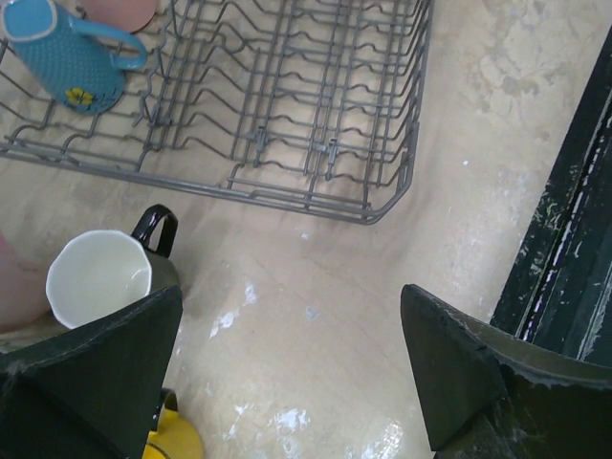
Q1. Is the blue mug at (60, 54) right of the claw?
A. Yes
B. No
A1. B

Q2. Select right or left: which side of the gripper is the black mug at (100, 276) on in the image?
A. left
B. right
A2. A

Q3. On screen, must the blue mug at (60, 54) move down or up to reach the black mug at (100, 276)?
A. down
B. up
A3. A

